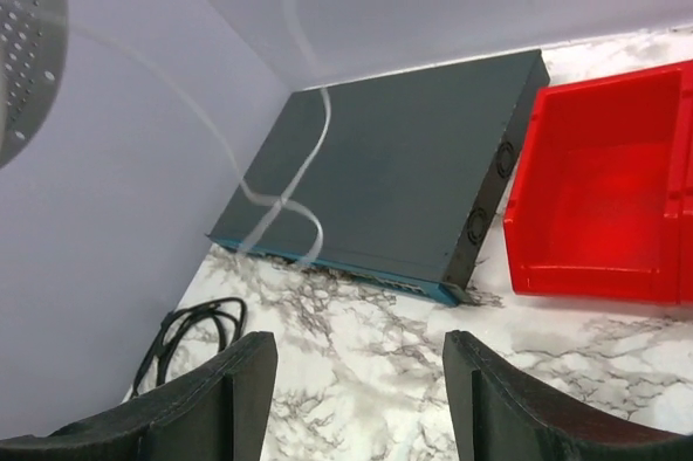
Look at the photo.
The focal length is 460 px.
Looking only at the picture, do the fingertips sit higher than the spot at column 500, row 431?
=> yes
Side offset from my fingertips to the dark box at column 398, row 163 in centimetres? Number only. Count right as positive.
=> 3.3
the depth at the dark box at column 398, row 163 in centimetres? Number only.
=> 53.5
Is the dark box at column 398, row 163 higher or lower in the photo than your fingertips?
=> higher
